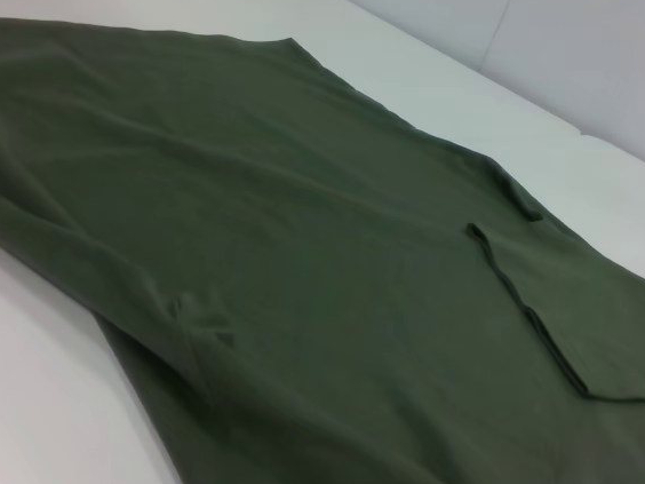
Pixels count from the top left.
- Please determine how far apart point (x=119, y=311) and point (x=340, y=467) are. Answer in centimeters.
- Around 12.6cm, point to point.
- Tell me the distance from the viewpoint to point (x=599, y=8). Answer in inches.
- Maybe 36.1in.
